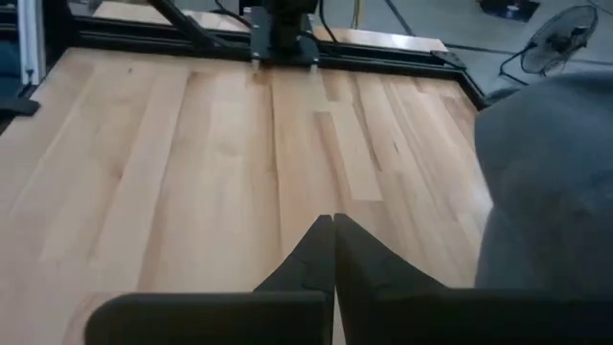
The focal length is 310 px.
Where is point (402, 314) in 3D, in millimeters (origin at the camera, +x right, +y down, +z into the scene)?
(16, 23, 49)

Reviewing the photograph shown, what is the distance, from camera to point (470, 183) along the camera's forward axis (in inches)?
17.65

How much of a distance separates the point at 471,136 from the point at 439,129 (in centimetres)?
5.8

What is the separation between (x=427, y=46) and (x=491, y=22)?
11.143 feet

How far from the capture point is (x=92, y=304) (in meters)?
0.27

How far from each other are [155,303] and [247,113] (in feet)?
1.50

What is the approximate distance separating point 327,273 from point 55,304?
315 millimetres

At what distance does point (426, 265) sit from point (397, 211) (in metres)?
0.07

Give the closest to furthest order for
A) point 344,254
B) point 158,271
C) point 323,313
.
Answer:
1. point 323,313
2. point 344,254
3. point 158,271

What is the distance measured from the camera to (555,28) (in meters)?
2.33

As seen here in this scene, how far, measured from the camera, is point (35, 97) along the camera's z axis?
1.396ft

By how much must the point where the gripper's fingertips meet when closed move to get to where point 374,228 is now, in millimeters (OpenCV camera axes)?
(75, 47, 262)

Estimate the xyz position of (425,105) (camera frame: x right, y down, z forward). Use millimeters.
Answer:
(223, -125, 564)

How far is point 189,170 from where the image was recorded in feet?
1.26

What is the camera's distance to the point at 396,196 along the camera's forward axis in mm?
410

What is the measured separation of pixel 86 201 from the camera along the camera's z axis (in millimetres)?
336

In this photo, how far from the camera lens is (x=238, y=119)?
1.512 feet

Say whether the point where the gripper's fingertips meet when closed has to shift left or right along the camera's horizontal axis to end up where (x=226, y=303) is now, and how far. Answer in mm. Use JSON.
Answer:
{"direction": "left", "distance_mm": 19}

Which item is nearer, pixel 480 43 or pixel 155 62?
pixel 155 62

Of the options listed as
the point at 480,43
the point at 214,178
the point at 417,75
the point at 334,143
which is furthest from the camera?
the point at 480,43

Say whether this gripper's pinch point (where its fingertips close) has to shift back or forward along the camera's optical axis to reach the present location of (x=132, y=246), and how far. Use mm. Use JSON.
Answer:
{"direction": "forward", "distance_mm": 202}

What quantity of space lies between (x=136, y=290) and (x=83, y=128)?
0.800ft

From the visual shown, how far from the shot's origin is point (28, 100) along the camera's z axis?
41.1 centimetres

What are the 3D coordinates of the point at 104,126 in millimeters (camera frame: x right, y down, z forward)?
(-266, -63, 411)

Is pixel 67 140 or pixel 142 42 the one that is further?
pixel 142 42

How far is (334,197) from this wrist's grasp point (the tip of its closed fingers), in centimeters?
28.5

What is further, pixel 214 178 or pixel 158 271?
pixel 214 178
